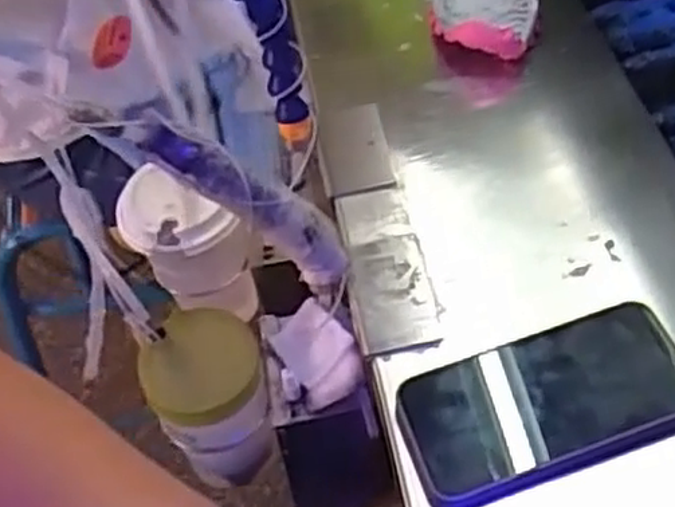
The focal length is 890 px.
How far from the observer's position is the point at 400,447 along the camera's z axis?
1.664ft

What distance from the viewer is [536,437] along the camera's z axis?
478 millimetres

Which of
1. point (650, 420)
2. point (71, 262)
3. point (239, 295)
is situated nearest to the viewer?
point (650, 420)

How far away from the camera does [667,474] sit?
1.633 ft

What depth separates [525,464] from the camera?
0.47 m

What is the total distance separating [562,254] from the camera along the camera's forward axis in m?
0.57

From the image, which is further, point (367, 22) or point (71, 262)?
point (71, 262)

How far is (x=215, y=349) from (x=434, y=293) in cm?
14.5

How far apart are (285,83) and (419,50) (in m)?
0.15

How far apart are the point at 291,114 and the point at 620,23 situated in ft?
1.15

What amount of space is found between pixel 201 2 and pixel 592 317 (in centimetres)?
49.4

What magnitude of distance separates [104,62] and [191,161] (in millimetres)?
378

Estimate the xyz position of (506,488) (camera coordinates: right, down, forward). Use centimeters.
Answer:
(9.1, 12.6, 47.3)

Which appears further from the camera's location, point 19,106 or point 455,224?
point 19,106

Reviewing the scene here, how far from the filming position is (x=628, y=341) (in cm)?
50.9

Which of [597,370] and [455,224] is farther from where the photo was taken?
[455,224]

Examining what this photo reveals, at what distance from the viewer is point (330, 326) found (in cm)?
58.4

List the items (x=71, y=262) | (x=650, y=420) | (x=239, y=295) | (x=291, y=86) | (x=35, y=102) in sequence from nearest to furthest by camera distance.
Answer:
(x=650, y=420)
(x=291, y=86)
(x=239, y=295)
(x=35, y=102)
(x=71, y=262)

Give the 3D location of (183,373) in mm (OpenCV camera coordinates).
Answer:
(-96, 76, 583)

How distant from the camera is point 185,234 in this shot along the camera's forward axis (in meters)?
0.64

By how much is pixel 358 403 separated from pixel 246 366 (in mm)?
75

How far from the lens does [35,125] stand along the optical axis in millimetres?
838

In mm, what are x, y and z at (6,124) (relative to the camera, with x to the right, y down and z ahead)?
(-296, -118, 844)
